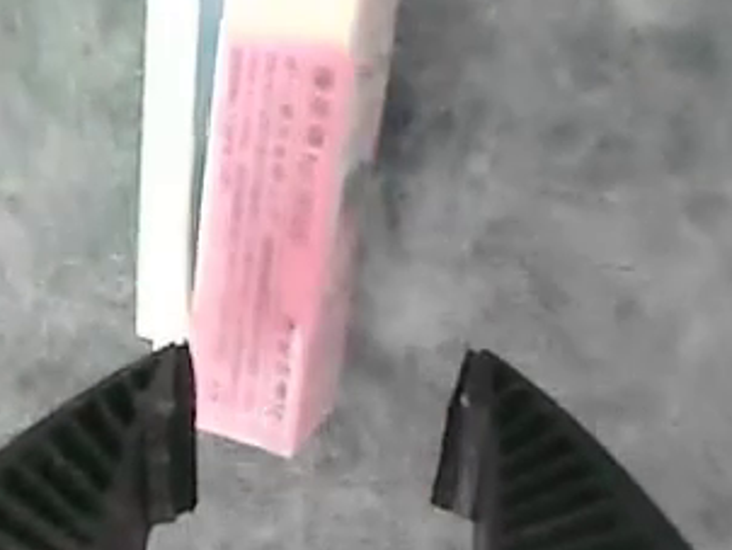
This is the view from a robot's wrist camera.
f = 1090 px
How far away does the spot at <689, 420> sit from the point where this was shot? 15.8 centimetres.
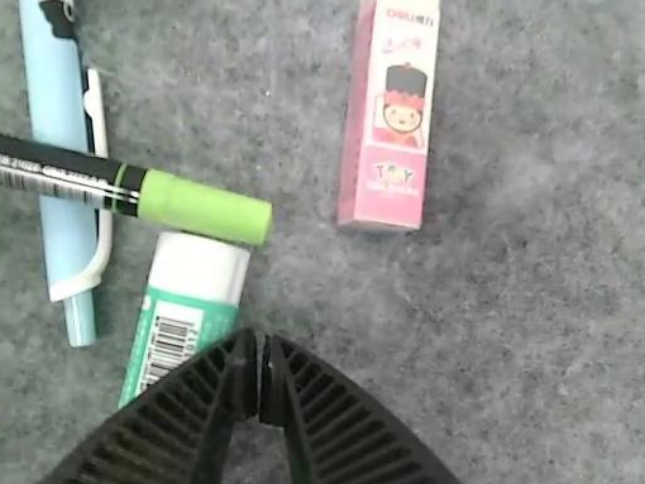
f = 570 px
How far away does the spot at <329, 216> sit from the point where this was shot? 14.1 centimetres.
